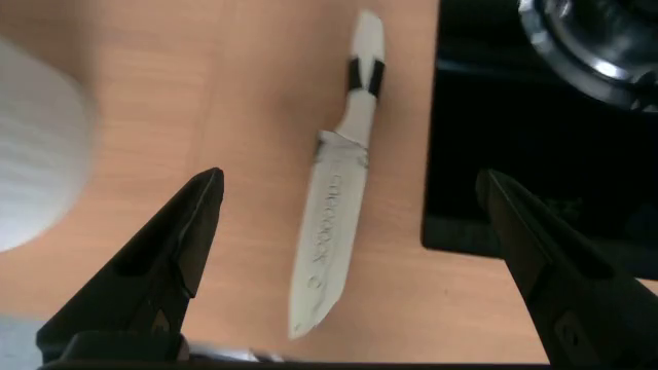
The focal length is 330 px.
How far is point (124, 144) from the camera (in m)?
0.29
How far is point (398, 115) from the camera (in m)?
0.28
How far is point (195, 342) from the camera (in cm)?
25.1
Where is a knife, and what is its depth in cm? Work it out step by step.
Pixel: (327, 232)
Endpoints: (312, 171), (365, 181)
Size in pixels = √((365 − 312)² + (181 − 171)²) = 54 px
Actual size ≈ 4.2 cm
Depth = focal length × actual size / size in pixels = 330 × 4.2 / 54 = 25.7 cm
